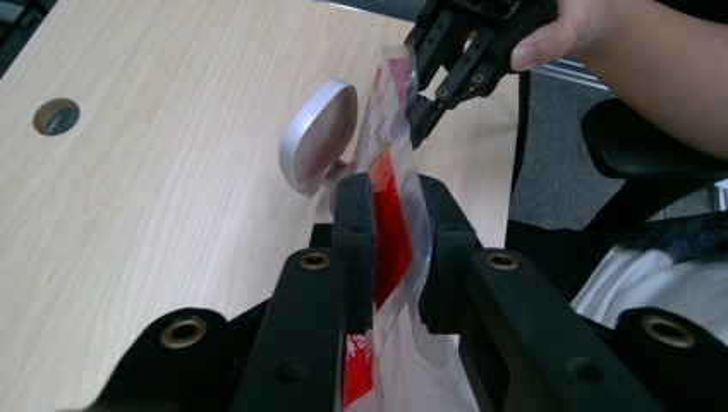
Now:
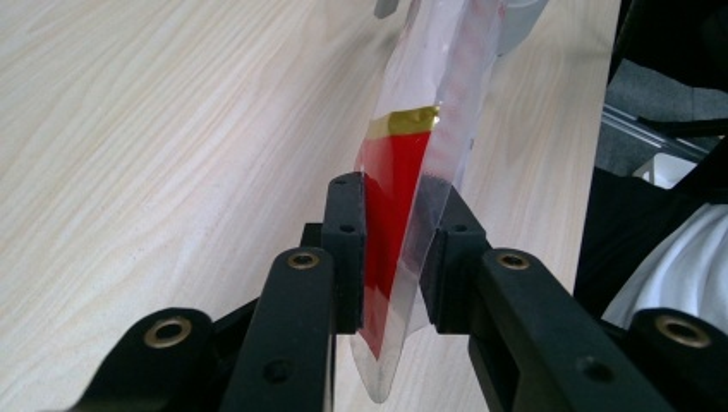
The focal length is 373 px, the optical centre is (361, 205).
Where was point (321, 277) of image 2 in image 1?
on the gripper
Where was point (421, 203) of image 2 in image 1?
moved
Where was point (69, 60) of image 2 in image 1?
[85, 300]
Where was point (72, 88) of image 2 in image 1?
[96, 326]
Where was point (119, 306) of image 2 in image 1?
out of view
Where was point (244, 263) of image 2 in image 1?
out of view
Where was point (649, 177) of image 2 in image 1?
hidden
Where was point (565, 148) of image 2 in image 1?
hidden
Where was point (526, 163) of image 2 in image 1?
hidden
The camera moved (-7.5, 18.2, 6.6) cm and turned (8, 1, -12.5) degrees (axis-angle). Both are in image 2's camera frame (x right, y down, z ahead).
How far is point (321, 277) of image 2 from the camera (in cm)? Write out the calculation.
Match in image 1: it moves with the camera, so can't triangulate
Depth by eye ≈ 7.2 cm
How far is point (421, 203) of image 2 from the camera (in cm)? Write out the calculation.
Match in image 1: it moved, so can't triangulate
Depth by eye ≈ 8.7 cm
